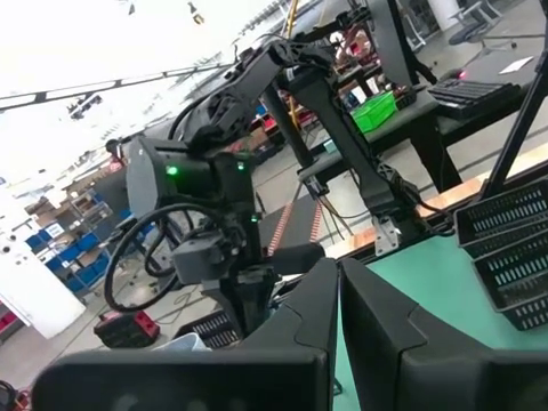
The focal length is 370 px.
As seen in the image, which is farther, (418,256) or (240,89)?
(418,256)

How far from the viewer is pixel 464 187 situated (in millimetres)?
760

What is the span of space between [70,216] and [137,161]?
17.423ft

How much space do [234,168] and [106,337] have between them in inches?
141.62

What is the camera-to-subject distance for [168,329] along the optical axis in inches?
136.34

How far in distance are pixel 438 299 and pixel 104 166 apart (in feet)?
17.366

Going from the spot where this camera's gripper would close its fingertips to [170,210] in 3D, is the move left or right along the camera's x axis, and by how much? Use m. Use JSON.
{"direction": "left", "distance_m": 0.116}

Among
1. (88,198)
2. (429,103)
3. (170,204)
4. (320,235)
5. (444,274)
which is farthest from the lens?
(88,198)

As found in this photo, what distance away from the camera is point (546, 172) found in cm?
62.7

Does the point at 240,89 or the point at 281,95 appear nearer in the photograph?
the point at 240,89

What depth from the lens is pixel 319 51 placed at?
1.913ft

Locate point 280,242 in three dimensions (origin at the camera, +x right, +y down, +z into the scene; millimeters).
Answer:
(67, 353, 3525)

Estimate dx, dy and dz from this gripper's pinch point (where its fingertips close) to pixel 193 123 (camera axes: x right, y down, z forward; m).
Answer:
(-0.107, -0.110, 0.310)

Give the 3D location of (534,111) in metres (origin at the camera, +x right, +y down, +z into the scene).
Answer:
(0.423, -0.153, 0.563)

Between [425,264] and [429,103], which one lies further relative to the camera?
[429,103]

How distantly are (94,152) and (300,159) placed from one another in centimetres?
471.6

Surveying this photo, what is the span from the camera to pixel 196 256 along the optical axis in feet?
1.169

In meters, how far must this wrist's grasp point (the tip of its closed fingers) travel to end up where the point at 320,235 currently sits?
3.069

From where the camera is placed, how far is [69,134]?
503.2 centimetres

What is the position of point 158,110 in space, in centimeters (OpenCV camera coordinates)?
(-157.3, -130.5, 521.1)

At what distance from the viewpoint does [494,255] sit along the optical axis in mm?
485

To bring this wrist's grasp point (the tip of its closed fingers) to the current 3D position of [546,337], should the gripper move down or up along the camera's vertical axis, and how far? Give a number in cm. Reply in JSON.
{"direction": "down", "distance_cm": 13.3}

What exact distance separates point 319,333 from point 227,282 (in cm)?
35.7

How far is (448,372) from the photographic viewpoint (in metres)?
0.042

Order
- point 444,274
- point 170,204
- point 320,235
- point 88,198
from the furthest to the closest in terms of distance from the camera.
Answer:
point 88,198 → point 320,235 → point 444,274 → point 170,204

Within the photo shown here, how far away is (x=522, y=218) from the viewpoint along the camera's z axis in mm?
572

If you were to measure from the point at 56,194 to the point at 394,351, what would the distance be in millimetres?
5697
